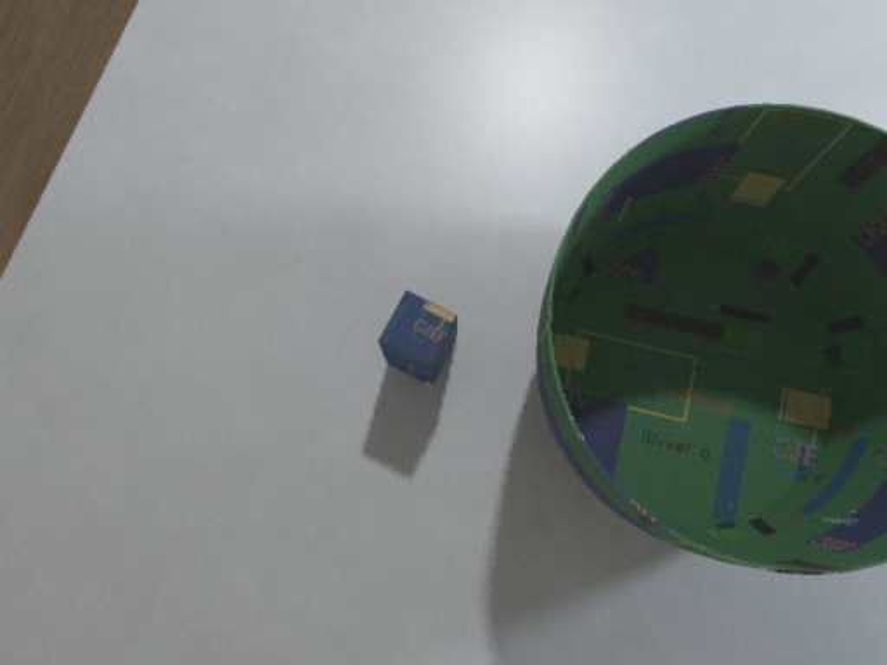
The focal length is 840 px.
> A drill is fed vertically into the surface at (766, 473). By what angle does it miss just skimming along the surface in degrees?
90
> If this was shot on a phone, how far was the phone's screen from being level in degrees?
12
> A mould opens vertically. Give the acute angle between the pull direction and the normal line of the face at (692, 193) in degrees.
83
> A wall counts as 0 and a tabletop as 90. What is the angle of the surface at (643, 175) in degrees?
3
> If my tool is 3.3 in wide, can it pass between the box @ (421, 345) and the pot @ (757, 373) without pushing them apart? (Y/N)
N.
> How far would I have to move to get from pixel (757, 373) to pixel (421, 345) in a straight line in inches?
10.4
